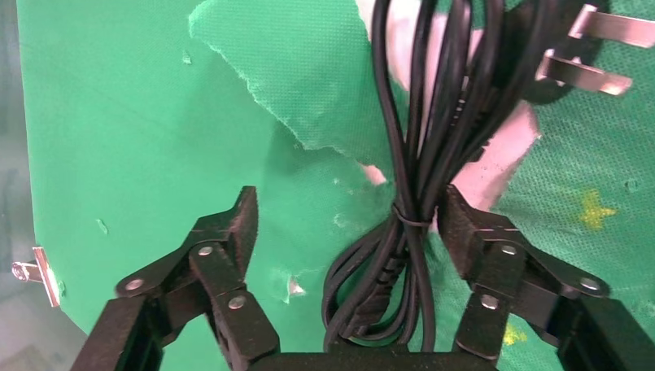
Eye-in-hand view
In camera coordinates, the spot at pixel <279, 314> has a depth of 239 millimetres.
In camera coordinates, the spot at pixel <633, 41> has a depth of 121 millimetres.
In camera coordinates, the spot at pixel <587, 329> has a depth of 90 millimetres.
